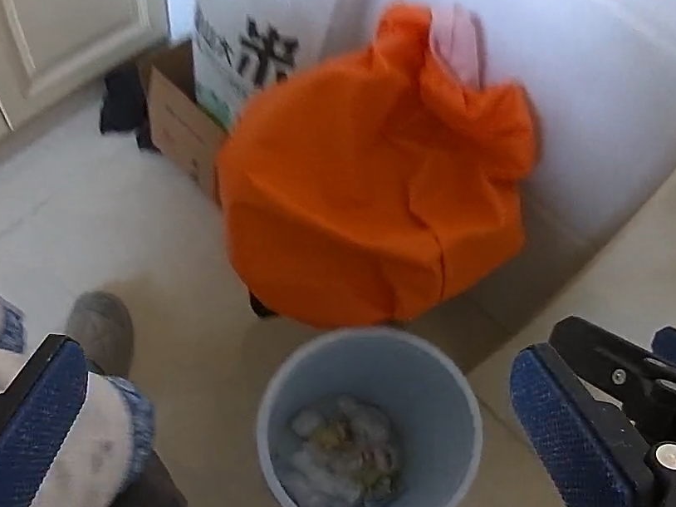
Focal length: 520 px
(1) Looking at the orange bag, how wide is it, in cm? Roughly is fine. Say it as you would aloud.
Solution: Thirty-eight centimetres
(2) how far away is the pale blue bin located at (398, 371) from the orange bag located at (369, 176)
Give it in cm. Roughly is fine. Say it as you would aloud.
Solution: Twenty-five centimetres
